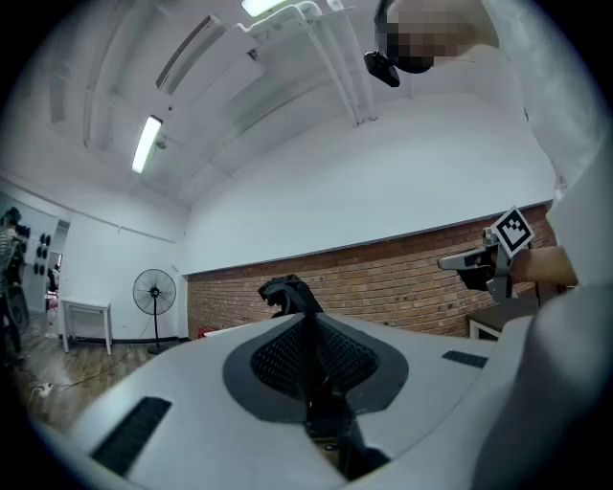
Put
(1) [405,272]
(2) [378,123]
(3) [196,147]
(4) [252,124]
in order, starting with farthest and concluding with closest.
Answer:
1. (3) [196,147]
2. (4) [252,124]
3. (2) [378,123]
4. (1) [405,272]

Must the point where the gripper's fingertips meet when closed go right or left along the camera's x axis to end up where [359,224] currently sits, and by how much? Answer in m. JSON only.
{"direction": "right", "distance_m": 0.405}

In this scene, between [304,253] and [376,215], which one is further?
[304,253]

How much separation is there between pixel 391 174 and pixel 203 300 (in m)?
3.082

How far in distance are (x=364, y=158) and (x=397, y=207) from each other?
60.1 cm

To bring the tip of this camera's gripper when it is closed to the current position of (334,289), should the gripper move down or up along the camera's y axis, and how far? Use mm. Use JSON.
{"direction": "down", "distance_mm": 330}

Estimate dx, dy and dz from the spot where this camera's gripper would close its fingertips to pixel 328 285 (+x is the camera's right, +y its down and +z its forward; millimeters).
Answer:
(168, 304, 1109)

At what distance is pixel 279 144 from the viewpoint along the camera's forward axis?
1.875 meters

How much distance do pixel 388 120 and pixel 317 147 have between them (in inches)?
34.96

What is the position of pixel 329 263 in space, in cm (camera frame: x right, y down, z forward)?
(18.9, 17.1, 126.7)

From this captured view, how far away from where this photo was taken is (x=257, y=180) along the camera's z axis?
1.857 m

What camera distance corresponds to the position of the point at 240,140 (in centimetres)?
170.8

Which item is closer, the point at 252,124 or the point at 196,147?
the point at 252,124

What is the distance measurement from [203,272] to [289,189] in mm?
1918

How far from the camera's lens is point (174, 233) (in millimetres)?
2501

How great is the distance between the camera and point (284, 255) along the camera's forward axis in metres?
1.347

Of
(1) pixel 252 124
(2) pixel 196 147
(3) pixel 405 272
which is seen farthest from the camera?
(2) pixel 196 147

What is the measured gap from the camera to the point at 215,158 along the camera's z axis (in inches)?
74.64

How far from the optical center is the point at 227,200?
2.106 meters

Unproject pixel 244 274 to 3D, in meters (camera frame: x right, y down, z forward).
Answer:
(-0.790, 0.374, 1.711)

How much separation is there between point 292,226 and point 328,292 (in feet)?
2.285

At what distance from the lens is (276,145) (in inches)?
74.64

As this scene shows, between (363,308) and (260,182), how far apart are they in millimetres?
1896

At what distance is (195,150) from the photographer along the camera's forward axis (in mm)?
1756

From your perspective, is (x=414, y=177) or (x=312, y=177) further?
(x=312, y=177)

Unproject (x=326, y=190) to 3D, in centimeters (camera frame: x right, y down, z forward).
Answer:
(17.4, -50.9, 131.4)

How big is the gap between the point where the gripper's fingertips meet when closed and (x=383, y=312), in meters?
1.129
